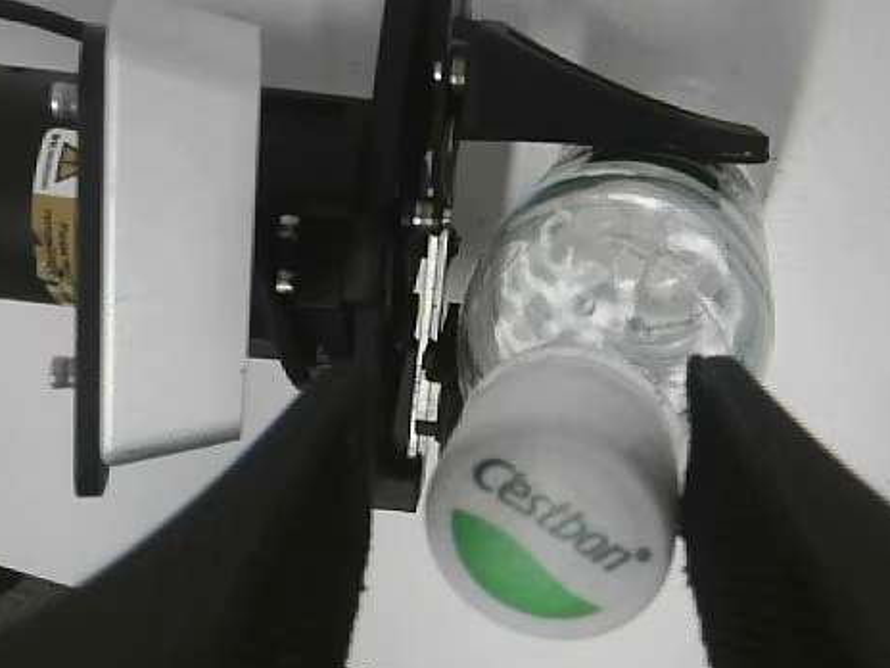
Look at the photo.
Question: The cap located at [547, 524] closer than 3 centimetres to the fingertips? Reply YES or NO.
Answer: YES.

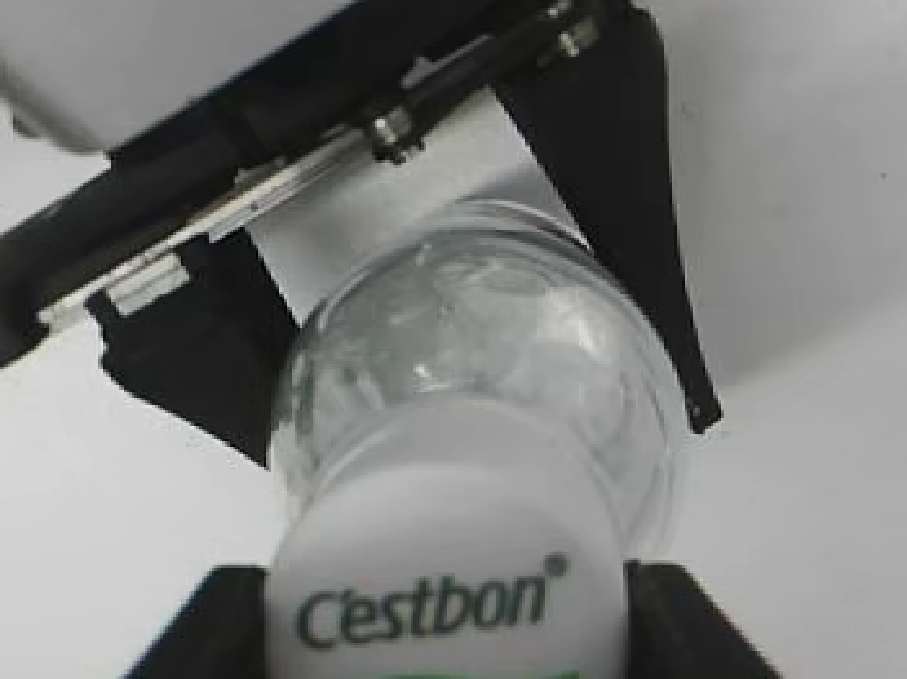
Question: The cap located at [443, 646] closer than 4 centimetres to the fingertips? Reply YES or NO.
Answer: YES.

